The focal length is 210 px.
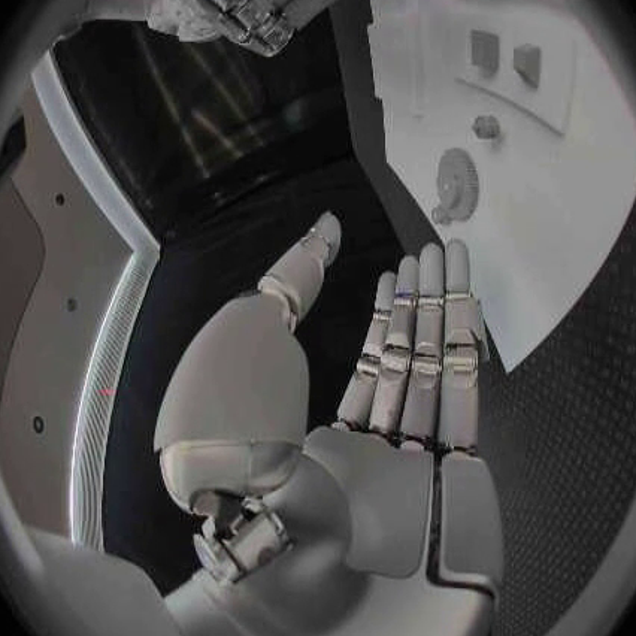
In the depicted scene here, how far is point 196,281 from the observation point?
1070 millimetres

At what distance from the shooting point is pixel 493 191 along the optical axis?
4.66 inches

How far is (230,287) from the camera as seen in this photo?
0.941 metres

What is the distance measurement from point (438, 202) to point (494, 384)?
0.186 meters

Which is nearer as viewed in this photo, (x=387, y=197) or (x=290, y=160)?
(x=387, y=197)

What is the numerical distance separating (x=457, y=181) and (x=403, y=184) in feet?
0.500

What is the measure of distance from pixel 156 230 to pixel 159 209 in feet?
0.640

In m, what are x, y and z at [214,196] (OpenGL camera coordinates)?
(-0.850, 0.785, -1.424)

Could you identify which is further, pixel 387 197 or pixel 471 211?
pixel 387 197

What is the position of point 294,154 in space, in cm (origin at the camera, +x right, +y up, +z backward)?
(-17.1, 92.5, -126.1)

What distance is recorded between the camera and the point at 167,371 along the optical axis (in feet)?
2.614

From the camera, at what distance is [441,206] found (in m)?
0.189

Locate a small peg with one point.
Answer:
(485, 129)

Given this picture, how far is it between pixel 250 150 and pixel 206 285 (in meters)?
0.847

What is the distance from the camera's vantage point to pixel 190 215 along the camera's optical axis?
4.894 feet

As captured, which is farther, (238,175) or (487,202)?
(238,175)

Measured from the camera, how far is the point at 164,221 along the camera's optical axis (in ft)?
4.788

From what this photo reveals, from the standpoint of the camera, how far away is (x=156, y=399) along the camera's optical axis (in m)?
0.738
